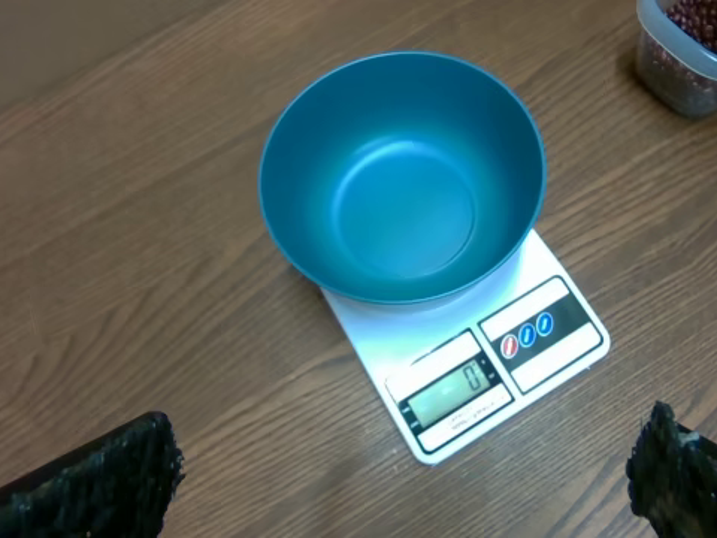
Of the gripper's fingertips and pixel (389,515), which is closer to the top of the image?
The gripper's fingertips.
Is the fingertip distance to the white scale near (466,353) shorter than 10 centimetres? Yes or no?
No.
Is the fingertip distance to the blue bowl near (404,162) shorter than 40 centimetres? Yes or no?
Yes.
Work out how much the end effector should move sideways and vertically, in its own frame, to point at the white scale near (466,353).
Right 3.5 centimetres, down 12.0 centimetres.
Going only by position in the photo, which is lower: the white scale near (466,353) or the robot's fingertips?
The robot's fingertips.
